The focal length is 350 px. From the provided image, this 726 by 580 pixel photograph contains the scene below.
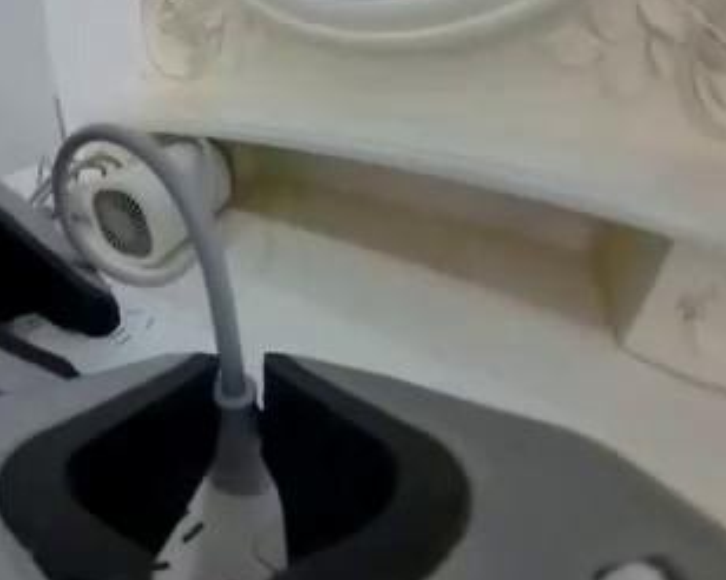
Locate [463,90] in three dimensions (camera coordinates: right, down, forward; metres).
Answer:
(0.085, -0.145, 0.253)

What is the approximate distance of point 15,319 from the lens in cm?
12.3

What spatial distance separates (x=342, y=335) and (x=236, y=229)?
0.445 ft

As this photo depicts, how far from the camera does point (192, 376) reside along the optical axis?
0.094 m

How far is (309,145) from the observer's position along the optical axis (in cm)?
20.6

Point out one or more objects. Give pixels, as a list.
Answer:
- grey cord (196,211)
- white plug (222,545)

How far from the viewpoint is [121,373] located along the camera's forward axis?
83 millimetres

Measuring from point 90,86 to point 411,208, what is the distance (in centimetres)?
65.6

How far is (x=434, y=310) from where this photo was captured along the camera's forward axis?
23.1 centimetres

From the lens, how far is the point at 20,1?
14.41 inches

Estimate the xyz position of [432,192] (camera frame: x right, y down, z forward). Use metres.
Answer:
(0.061, -0.080, 0.307)

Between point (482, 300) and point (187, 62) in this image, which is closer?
point (482, 300)

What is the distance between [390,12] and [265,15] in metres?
0.125

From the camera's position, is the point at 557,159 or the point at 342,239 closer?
the point at 557,159

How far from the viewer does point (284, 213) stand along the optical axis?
0.305 m

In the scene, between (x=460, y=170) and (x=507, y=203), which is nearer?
(x=460, y=170)

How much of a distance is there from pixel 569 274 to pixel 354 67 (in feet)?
0.769

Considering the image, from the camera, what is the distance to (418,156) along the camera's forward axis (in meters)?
0.185
